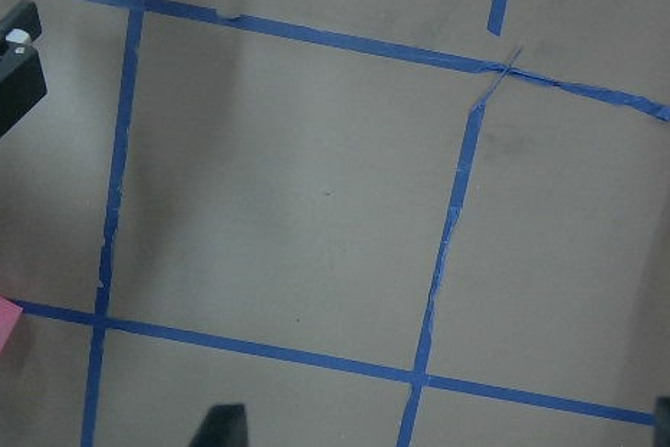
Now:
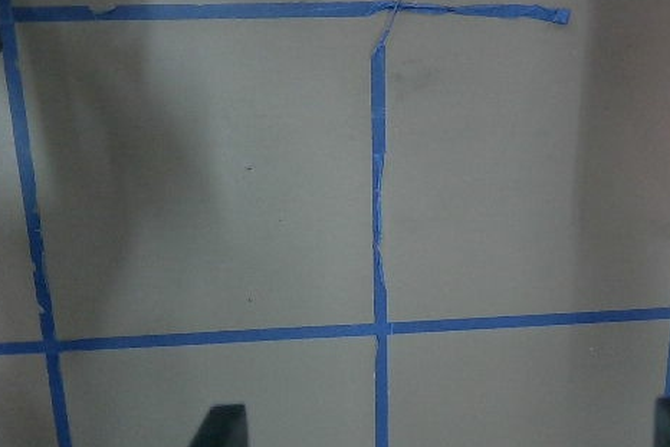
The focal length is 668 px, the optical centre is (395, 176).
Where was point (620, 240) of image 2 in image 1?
out of view
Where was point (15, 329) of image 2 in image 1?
[71, 297]
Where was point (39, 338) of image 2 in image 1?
[91, 311]
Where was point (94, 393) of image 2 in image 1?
[129, 375]
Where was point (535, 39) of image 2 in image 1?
[634, 130]
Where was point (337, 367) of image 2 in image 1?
[366, 405]
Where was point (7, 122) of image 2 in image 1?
[114, 102]
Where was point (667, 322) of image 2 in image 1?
out of view
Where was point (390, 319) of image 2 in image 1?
[428, 371]
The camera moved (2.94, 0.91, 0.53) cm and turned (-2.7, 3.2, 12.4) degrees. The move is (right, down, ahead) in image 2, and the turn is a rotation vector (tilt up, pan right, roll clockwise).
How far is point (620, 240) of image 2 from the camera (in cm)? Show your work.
In image 1: out of view, so can't triangulate
Depth ≈ 50.8 cm
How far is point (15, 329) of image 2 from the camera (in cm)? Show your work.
In image 1: (71, 297)
Lens distortion: small
Corrected for the turn = (71, 297) rotated by (2.7, -3.2, -12.4) degrees = (59, 340)
Shift in x = 59 - 15 = 44 px
Pixels from centre = 59 - 395 = -336 px
Depth = (focal length · move right - pixels from centre · move ahead) / shift = (668 · 2.94 - (-336) · 0.53) / 44 = (1963.92 - (-178.08)) / 44 = 2142 / 44 = 48.7 cm
